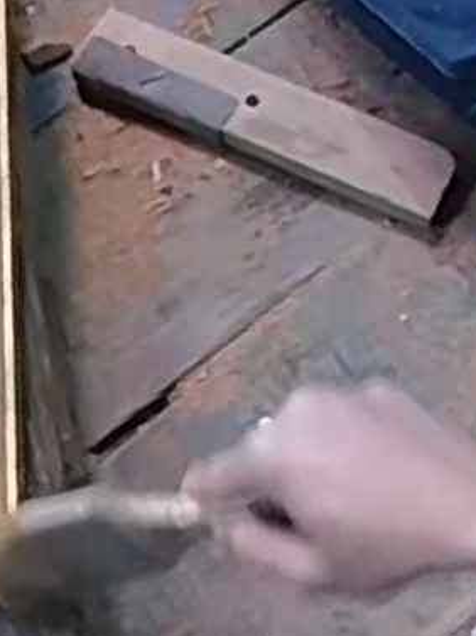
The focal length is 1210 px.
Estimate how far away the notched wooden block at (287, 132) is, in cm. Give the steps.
Opposite edges: (80, 46), (446, 195)
Real size: about 24.8 cm
Size in pixels = sqrt((446 - 80)^2 + (195 - 46)^2) = 395 px
Distance = focal length * real size / size in pixels = 1210 * 24.8 / 395 = 76.0 cm
